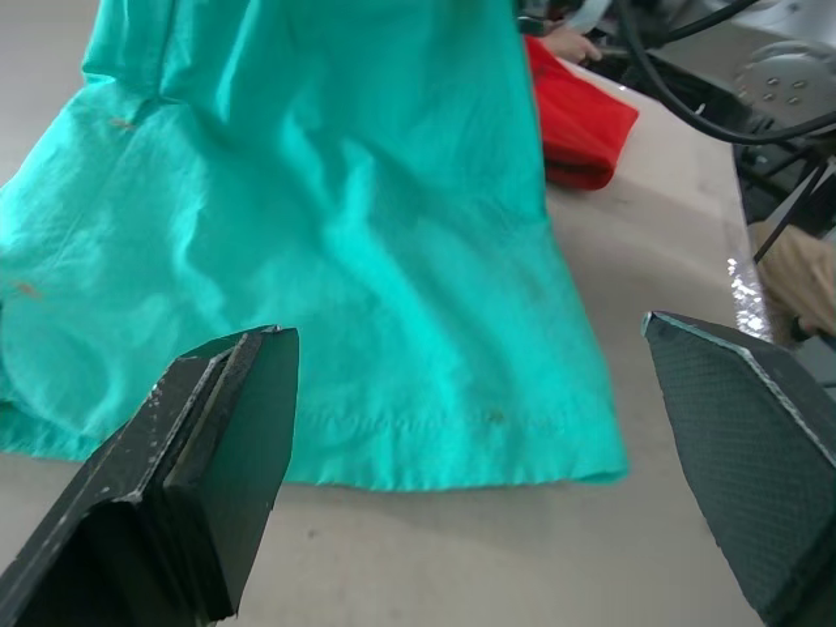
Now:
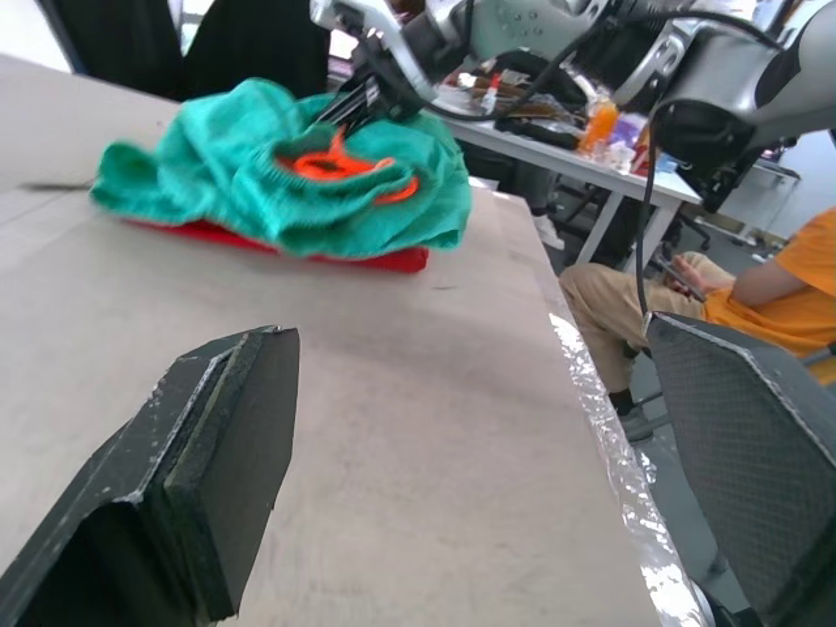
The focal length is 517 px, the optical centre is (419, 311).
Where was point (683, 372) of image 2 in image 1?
on the gripper
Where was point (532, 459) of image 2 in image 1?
hidden
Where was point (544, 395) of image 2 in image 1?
[702, 313]
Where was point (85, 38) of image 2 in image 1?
out of view
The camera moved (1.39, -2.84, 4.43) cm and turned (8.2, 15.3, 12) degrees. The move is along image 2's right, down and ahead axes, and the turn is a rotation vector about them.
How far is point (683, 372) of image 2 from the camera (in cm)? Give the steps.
Same point in image 1: it moves with the camera, so can't triangulate
Depth by eye ≈ 8.9 cm
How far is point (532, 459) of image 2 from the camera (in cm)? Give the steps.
Same point in image 1: hidden, so can't triangulate
Depth by eye ≈ 26.0 cm
